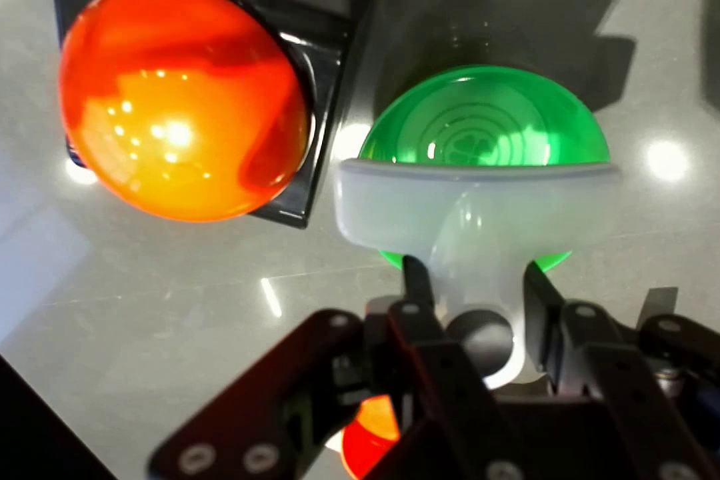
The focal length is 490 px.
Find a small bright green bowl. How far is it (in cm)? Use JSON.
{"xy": [483, 113], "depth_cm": 25.0}
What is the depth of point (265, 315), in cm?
36.8
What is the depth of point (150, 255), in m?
0.347
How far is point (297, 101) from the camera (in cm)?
18.2
